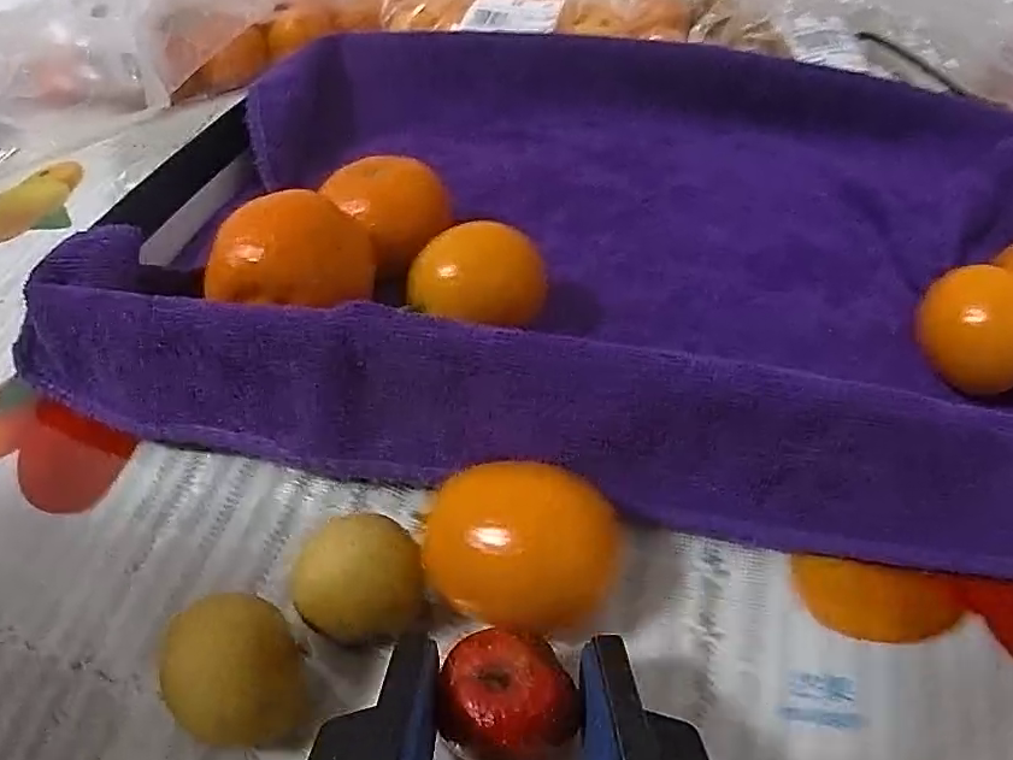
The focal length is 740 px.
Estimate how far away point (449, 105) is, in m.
0.285
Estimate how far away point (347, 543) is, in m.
0.131
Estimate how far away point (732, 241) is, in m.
0.216
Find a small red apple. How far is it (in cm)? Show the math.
Pixel: (511, 705)
Edges: (452, 647), (557, 752)
Apparent span = √((557 - 452)² + (752 - 647)²) = 148 px
Physical span ≈ 2.2 cm
Distance = focal length · physical span / apparent span = 740 · 2.2 / 148 = 11.0 cm
